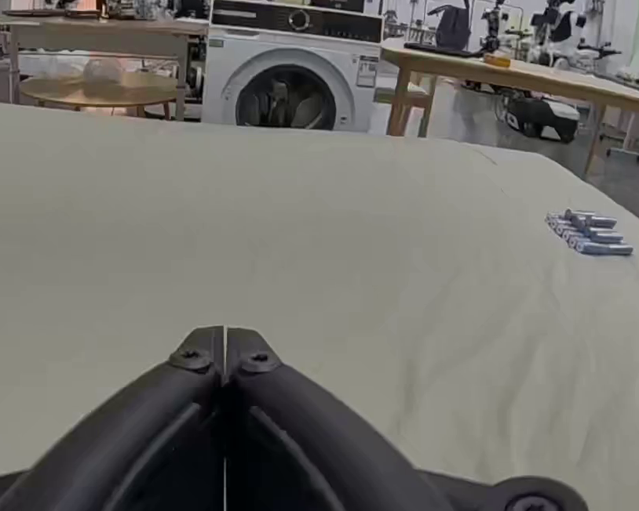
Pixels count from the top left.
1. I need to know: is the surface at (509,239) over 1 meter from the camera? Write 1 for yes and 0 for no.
0
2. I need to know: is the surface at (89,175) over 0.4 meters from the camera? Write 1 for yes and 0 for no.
1
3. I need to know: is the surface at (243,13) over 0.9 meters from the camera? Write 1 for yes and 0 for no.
1
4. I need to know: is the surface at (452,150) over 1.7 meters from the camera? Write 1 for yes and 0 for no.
0
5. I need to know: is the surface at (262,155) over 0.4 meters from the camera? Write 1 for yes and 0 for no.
1
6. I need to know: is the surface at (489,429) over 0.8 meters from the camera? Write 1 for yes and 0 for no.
0
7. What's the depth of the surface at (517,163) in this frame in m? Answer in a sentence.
The surface at (517,163) sits 0.998 meters from the camera.
